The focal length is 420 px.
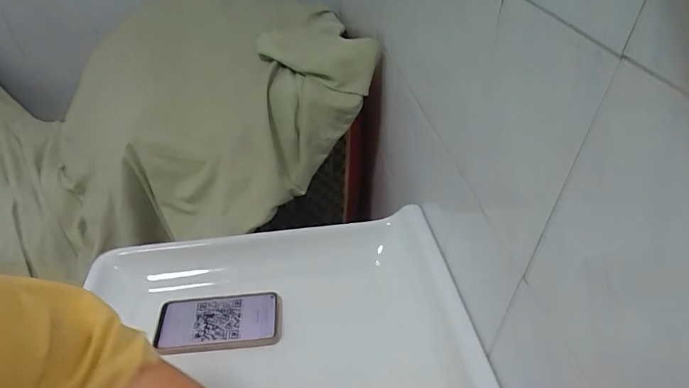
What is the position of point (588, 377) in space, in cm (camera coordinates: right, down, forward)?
(21.3, 16.0, 36.4)

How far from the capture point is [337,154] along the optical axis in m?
0.862

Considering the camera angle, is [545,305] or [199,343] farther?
[199,343]

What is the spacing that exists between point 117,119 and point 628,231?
1.474 meters

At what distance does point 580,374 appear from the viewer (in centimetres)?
36.7

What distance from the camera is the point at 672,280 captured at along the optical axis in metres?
0.315

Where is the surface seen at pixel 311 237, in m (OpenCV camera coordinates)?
(-0.050, 0.067, 0.634)

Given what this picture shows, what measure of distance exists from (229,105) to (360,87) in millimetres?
383

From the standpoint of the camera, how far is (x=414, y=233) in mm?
622

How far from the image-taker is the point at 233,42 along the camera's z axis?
102.1 cm

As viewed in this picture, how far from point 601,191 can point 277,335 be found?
39.9cm

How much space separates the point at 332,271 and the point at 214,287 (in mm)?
167

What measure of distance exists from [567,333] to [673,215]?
136 millimetres

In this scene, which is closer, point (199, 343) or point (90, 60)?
point (199, 343)

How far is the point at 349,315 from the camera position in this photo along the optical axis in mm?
580

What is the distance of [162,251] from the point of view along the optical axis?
0.600 metres

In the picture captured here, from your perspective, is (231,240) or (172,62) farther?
(172,62)

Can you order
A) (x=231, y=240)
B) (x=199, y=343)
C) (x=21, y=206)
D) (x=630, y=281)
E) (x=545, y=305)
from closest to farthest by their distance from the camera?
(x=630, y=281) < (x=545, y=305) < (x=199, y=343) < (x=231, y=240) < (x=21, y=206)

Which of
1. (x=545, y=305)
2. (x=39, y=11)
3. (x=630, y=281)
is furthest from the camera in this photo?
(x=39, y=11)

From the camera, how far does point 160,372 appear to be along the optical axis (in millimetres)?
329

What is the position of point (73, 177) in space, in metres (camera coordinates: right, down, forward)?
(-0.645, -0.040, 0.991)

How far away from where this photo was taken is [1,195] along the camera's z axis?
1110 mm

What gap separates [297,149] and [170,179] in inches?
10.22
